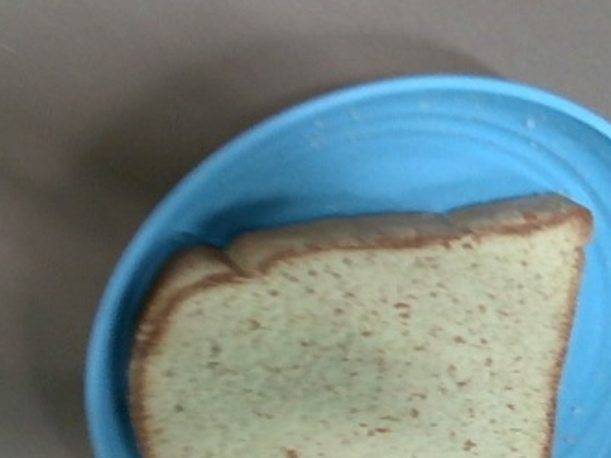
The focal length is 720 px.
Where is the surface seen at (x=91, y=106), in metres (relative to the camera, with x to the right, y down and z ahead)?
(-0.061, -0.035, 0.201)

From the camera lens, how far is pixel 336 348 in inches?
8.59

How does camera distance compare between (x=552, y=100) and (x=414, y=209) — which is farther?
(x=414, y=209)

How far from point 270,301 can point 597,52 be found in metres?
0.124

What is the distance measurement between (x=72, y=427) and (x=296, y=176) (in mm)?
118

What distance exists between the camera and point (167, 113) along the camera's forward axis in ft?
0.675

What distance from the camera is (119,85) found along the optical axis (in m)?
0.200

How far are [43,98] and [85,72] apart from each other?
0.014 meters

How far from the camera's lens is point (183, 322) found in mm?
203

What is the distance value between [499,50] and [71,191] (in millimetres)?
134

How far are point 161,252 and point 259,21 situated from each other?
7.1 centimetres

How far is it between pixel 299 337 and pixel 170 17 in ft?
0.325

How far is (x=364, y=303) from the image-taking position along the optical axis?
21.5 centimetres

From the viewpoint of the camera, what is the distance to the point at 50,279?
0.218 metres

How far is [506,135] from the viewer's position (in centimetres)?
21.2

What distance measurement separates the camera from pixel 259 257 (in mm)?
204

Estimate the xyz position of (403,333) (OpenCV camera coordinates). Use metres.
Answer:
(0.029, 0.032, 0.221)

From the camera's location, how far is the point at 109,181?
0.210 m

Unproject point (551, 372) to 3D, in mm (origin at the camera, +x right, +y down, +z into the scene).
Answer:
(79, 46, 236)

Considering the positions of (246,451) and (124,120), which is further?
(246,451)
